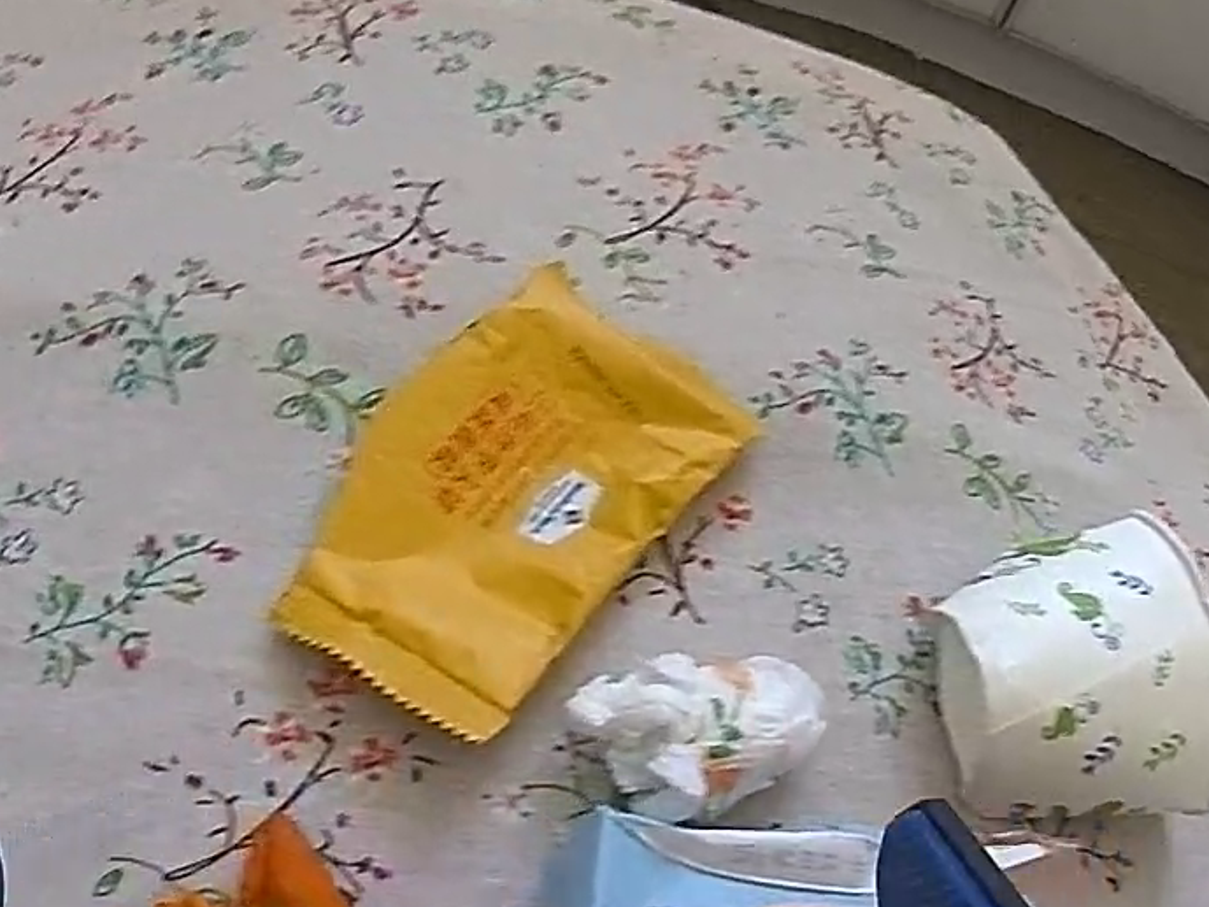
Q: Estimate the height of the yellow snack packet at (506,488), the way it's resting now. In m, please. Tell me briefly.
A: The yellow snack packet at (506,488) stands 0.02 meters high.
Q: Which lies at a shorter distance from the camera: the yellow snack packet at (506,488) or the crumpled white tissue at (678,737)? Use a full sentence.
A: Of the yellow snack packet at (506,488) and the crumpled white tissue at (678,737), the shallower in depth is the crumpled white tissue.
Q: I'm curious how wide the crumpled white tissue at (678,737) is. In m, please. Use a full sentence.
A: To grasp the crumpled white tissue at (678,737), the gripper must open about 0.04 meters.
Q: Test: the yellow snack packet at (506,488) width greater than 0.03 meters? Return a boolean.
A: true
